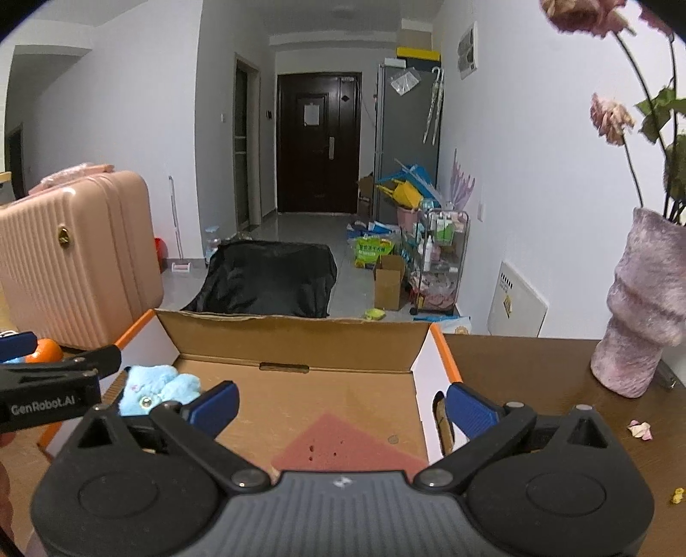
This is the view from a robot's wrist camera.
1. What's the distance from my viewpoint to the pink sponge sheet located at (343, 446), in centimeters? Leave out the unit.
23.3
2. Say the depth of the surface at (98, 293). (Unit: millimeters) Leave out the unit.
299
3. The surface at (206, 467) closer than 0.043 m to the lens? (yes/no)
No.
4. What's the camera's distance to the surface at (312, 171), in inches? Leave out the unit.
168.7
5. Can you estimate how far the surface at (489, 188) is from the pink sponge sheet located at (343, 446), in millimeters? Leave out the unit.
1547
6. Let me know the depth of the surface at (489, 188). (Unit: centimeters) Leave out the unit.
139.8
